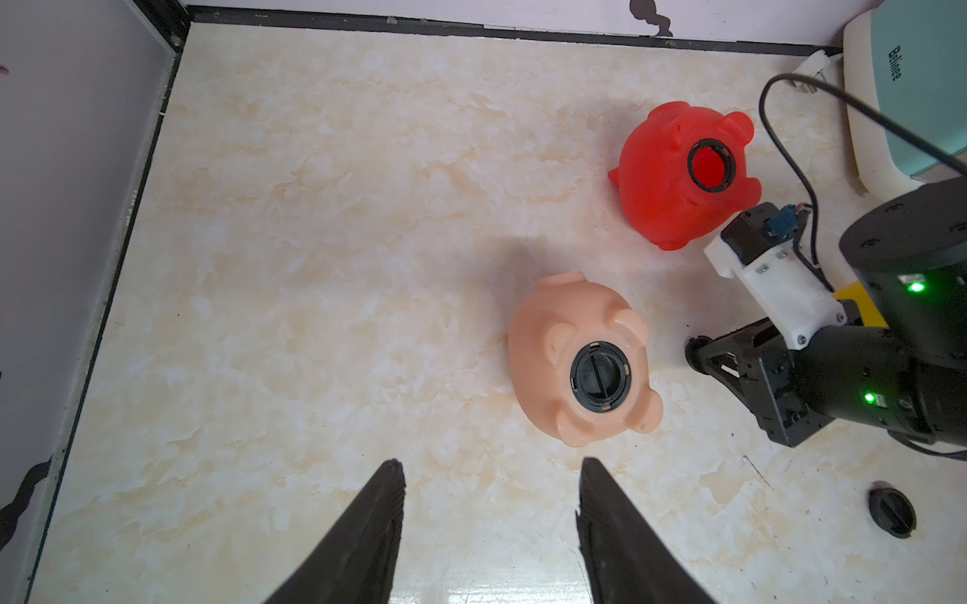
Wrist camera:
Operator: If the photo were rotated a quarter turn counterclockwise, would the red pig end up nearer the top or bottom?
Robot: top
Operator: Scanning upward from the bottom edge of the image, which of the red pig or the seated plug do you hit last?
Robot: the red pig
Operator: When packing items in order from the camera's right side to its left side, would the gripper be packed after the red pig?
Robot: yes
